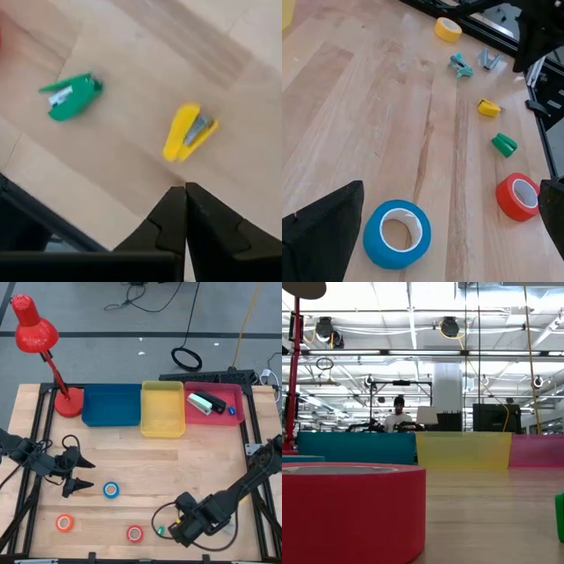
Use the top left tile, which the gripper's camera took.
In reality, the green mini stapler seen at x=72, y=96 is 2.5 centimeters wide.
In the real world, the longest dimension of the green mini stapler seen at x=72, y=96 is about 3.9 centimeters.
